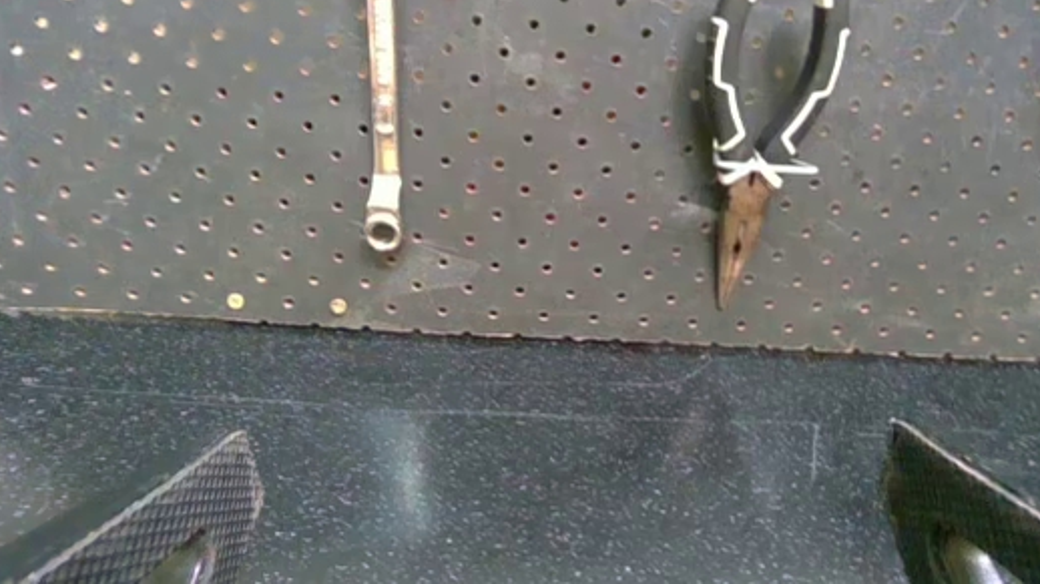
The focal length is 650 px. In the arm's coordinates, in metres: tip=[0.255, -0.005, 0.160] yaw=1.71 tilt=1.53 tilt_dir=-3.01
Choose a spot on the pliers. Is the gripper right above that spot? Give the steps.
Pliers: at (741, 219)
Spot straight below the gripper: below the picture
Offset right in the picture ≈ 0.083 m
Offset up in the picture ≈ 0.212 m
Picture right, in the arm's axes = (cos(yaw), sin(yaw)) = (cos(1.71), sin(1.71)) = (-0.139, 0.990)
Picture up, in the arm's axes = (-sin(yaw), cos(yaw)) = (-0.990, -0.139)
Move = offset right * picture right + offset up * picture up = 0.083 * (-0.139, 0.990) + 0.212 * (-0.990, -0.139) = (-0.221, 0.053) m
Target = tip + move = (0.255, -0.005) + (-0.221, 0.053) = (0.034, 0.048) m
Distance to move = sqrt((-0.221)^2 + 0.053^2) = 0.227 m
Lined up (within 0.02 m)? 0.227 >= 0.02, so no
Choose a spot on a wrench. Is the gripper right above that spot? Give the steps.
Wrench: at (384, 63)
Spot straight below the gripper: below the picture
Offset right in the picture ≈ -0.089 m
Offset up in the picture ≈ 0.214 m
Picture right, in the arm's axes = (cos(yaw), sin(yaw)) = (cos(1.71), sin(1.71)) = (-0.139, 0.990)
Picture up, in the arm's axes = (-sin(yaw), cos(yaw)) = (-0.990, -0.139)
Move = offset right * picture right + offset up * picture up = -0.089 * (-0.139, 0.990) + 0.214 * (-0.990, -0.139) = (-0.199, -0.118) m
Target = tip + move = (0.255, -0.005) + (-0.199, -0.118) = (0.056, -0.123) m
Distance to move = sqrt((-0.199)^2 + (-0.118)^2) = 0.231 m
Lined up (within 0.02 m)? 0.231 >= 0.02, so no
